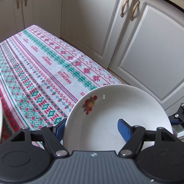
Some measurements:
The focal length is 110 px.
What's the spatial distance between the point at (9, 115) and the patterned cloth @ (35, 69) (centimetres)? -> roughly 12.1 cm
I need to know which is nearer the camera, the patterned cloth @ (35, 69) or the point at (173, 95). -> the patterned cloth @ (35, 69)
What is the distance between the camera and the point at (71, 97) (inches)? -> roughly 8.1 in
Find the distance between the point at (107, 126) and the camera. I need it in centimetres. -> roughly 16.4 cm
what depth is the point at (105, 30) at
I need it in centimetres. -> roughly 68.3 cm
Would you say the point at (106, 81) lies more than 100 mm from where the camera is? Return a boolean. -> true
